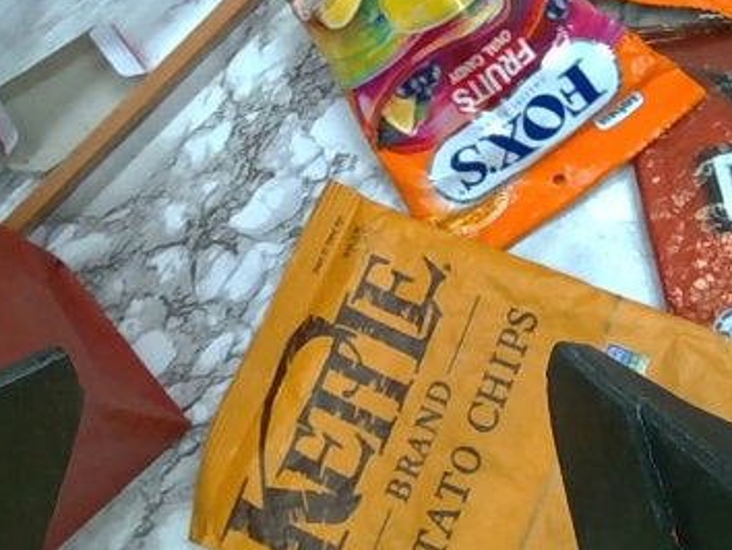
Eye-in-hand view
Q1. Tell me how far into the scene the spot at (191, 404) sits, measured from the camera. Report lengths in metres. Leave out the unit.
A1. 0.381

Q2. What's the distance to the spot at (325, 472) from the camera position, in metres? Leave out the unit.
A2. 0.353

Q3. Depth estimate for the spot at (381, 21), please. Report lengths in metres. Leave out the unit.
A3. 0.357

